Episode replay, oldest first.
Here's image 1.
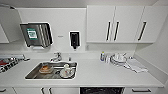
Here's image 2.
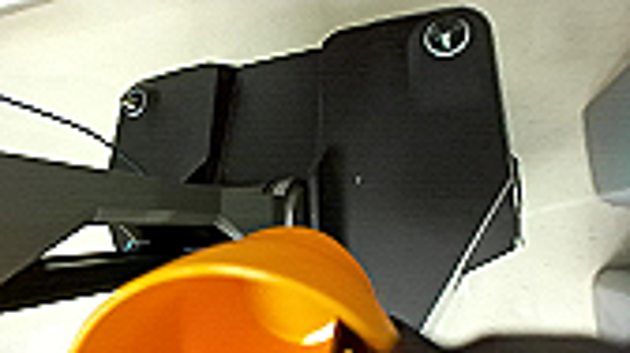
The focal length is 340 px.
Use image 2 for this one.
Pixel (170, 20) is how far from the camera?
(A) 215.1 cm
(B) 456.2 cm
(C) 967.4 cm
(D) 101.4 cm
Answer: (D) 101.4 cm
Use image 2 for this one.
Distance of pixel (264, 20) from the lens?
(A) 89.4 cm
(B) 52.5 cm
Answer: (A) 89.4 cm
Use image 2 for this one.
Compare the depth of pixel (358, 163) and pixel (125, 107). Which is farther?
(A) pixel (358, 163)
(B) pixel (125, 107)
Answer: (B) pixel (125, 107)
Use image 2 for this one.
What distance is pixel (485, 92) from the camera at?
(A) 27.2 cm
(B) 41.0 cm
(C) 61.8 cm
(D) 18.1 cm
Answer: (B) 41.0 cm
